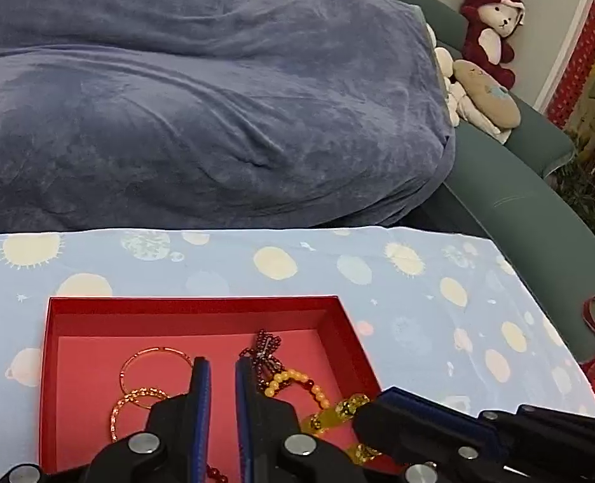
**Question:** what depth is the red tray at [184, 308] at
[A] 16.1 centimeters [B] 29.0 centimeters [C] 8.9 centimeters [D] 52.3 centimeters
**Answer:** [B]

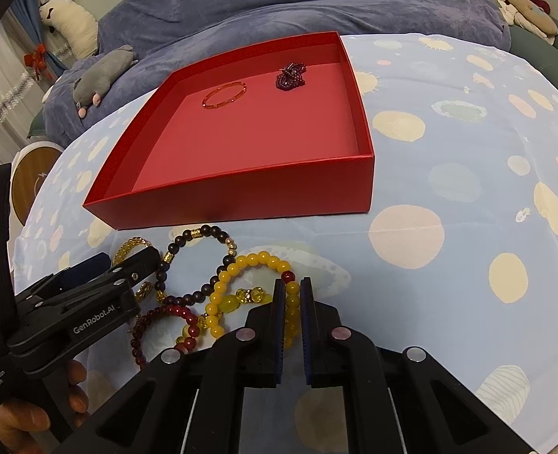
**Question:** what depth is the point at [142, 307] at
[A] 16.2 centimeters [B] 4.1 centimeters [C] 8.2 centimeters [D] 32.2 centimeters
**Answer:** [A]

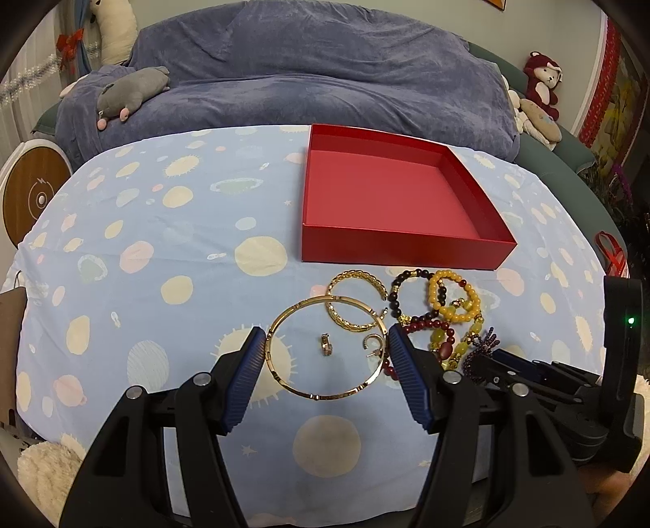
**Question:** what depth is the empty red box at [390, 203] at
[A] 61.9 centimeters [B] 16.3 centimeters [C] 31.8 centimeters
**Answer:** [C]

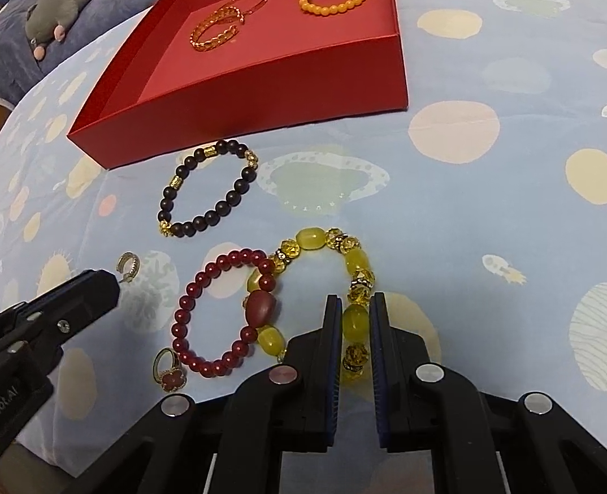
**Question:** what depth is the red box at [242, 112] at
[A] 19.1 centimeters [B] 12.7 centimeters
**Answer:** [A]

